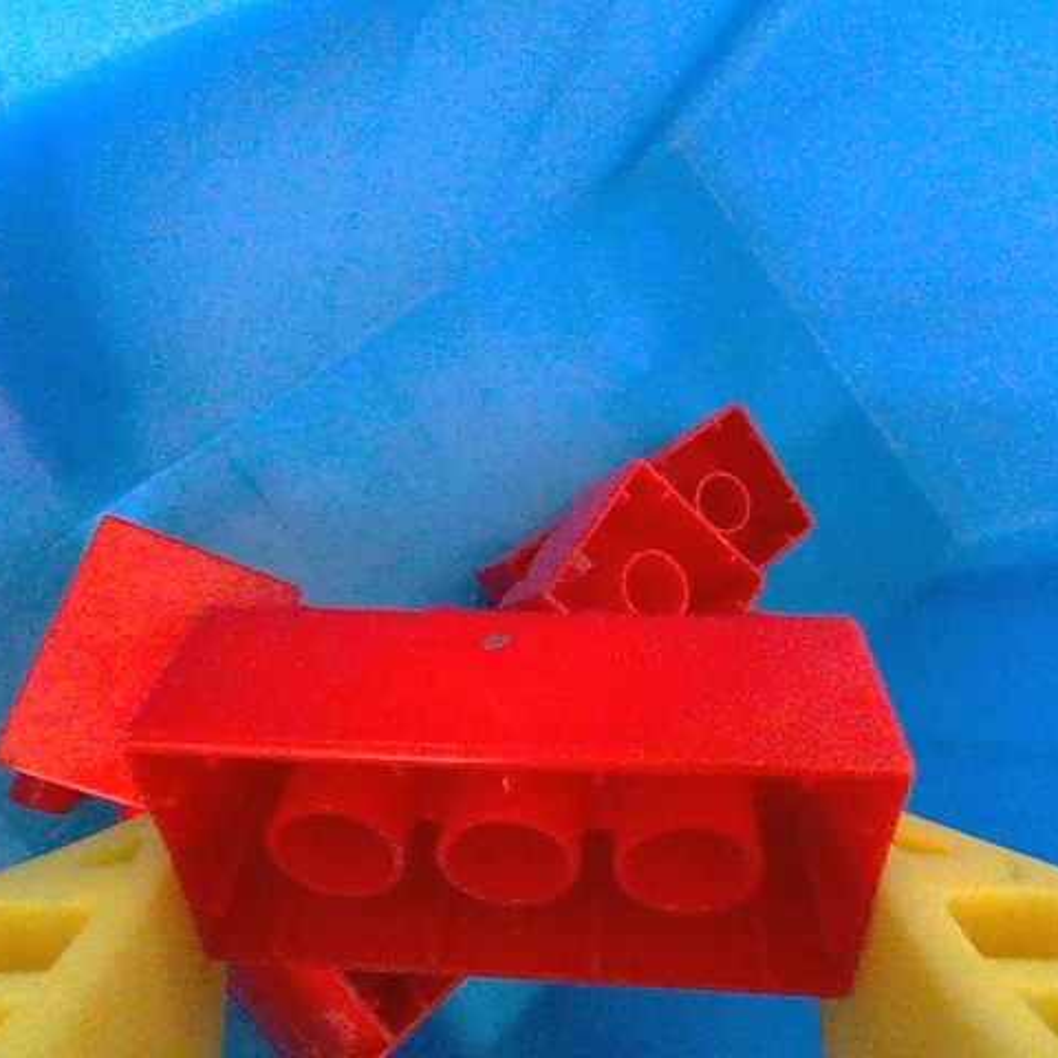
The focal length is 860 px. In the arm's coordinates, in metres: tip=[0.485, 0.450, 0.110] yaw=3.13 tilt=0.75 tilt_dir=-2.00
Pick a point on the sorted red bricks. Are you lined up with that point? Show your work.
Sorted red bricks: pixel (657, 541)
Going straight down, the gripper lands at: (515, 855)
Offset right in the image ≈ 0.047 m
Offset up in the image ≈ 0.049 m
Image right, in the arm's axes = (cos(yaw), sin(yaw)) = (cos(3.13), sin(3.13)) = (-1.000, 0.012)
Image up, in the arm's axes = (-sin(yaw), cos(yaw)) = (-0.012, -1.000)
Move = offset right · image right + offset up · image up = 0.047 · (-1.000, 0.012) + 0.049 · (-0.012, -1.000) = (-0.048, -0.048) m
Target = tip + move = (0.485, 0.450) + (-0.048, -0.048) = (0.437, 0.402) m
Length of the move = √((-0.048)² + (-0.048)²) = 0.068 m
Lined up (within 0.02 m)? 0.068 ≥ 0.02, so no
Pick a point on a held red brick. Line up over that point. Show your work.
Held red brick: pixel (525, 792)
Going straight down, the gripper lands at: (515, 855)
Offset right in the image ≈ -0.009 m
Offset up in the image ≈ 0.009 m
Image right, in the arm's axes = (cos(yaw), sin(yaw)) = (cos(3.13), sin(3.13)) = (-1.000, 0.012)
Image up, in the arm's axes = (-sin(yaw), cos(yaw)) = (-0.012, -1.000)
Move = offset right · image right + offset up · image up = -0.009 · (-1.000, 0.012) + 0.009 · (-0.012, -1.000) = (0.009, -0.009) m
Target = tip + move = (0.485, 0.450) + (0.009, -0.009) = (0.494, 0.441) m
Length of the move = √(0.009² + (-0.009)²) = 0.013 m
Lined up already (within 0.02 m)? 0.013 < 0.02, so yes
